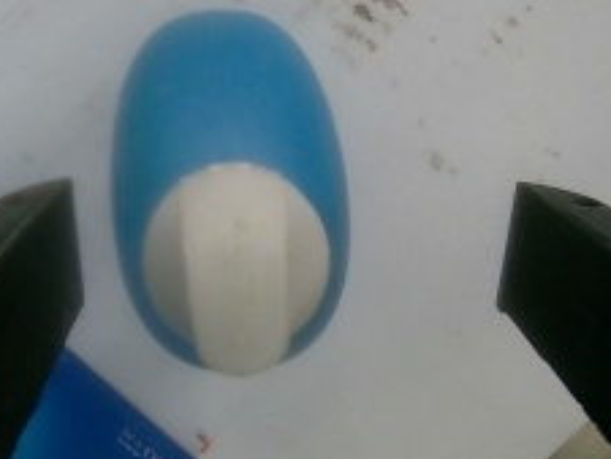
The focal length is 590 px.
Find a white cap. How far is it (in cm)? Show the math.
Location: (234, 253)
Edge pixels: (169, 194), (299, 325)
Size in pixels = √((299 - 169)² + (325 - 194)²) = 185 px
Physical size ≈ 3.1 cm
Depth = focal length · physical size / size in pixels = 590 · 3.1 / 185 = 9.9 cm
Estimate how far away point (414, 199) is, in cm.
29.3
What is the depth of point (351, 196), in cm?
29.2
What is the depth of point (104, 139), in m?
0.284
